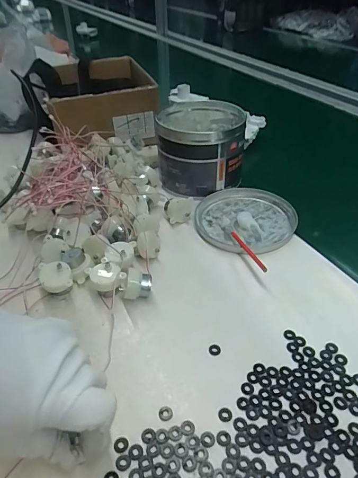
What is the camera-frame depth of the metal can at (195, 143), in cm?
53.2
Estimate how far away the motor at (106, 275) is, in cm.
37.1
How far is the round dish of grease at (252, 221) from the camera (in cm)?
47.2
